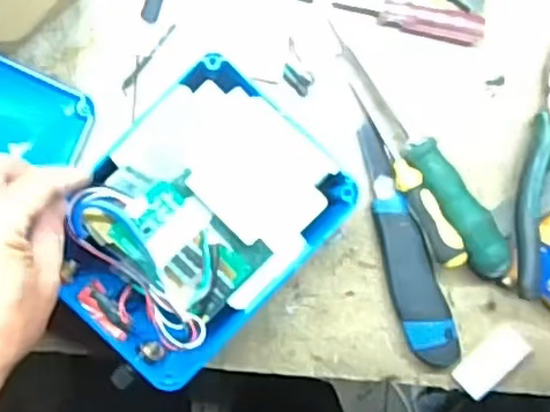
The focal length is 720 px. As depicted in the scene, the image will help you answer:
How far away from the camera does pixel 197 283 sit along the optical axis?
486 millimetres

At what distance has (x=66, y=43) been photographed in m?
0.537

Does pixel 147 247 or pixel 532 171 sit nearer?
pixel 147 247

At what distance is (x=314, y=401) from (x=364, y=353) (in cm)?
53.3

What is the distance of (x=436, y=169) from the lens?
54.8 cm

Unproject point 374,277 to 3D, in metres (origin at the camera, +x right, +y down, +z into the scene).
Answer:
(0.077, 0.056, 0.572)

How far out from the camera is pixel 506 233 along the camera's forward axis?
568mm

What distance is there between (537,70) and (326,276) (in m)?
0.222

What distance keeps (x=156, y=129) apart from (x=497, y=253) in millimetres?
269

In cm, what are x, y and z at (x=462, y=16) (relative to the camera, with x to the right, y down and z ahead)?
(13.7, -13.9, 54.8)

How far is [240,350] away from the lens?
56.4cm

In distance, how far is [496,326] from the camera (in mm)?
579

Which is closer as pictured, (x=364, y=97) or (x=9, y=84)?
(x=9, y=84)

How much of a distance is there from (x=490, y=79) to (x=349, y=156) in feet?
0.406

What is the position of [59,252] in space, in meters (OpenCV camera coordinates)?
(-0.134, 0.029, 0.435)

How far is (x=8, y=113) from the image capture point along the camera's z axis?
0.508 m

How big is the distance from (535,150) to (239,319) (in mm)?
254

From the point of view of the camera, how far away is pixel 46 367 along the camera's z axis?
4.129 feet

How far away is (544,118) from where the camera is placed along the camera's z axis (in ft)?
1.837

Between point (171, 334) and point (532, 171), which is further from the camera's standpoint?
point (532, 171)

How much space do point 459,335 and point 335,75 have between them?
0.225m
